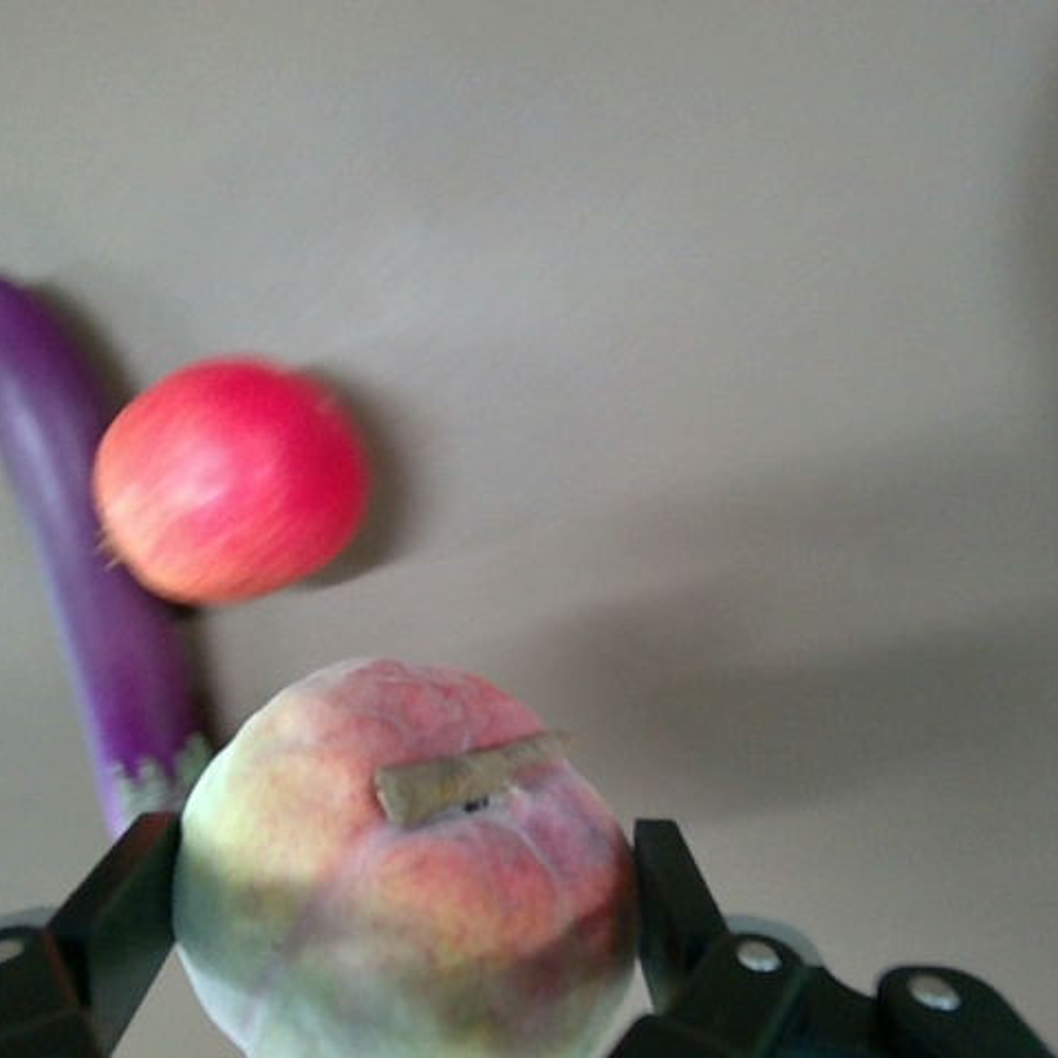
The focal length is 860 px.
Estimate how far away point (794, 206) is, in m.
0.258
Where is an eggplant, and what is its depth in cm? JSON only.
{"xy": [71, 530], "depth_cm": 28.4}
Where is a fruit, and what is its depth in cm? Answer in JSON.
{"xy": [228, 479], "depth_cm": 23.6}
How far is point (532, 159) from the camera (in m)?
0.271
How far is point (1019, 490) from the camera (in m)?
0.257
